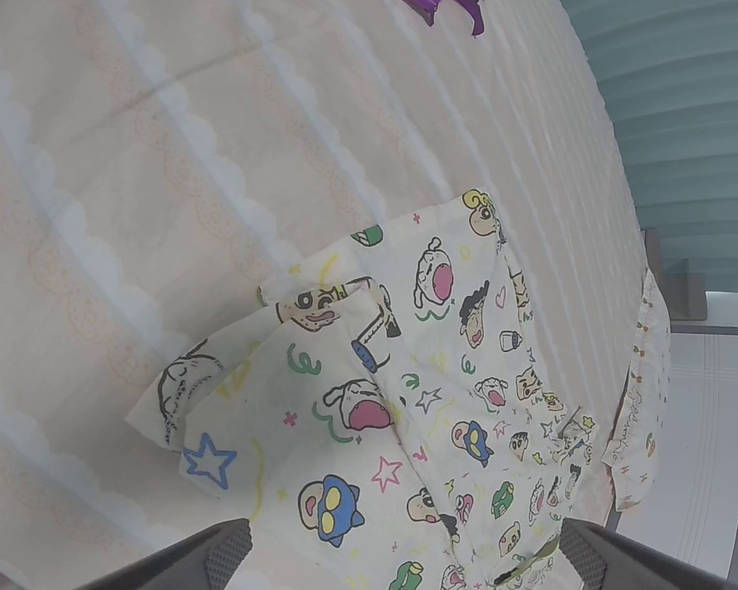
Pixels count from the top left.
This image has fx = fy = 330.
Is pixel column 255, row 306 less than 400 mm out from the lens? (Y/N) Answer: Y
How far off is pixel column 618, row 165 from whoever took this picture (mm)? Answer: The depth is 844 mm.
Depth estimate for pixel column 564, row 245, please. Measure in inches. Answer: 17.5 in, roughly.
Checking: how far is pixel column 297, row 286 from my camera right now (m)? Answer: It's about 0.183 m away.
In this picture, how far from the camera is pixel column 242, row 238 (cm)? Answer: Roughly 17.3 cm.
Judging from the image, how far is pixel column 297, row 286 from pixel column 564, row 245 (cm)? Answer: About 42.6 cm apart.
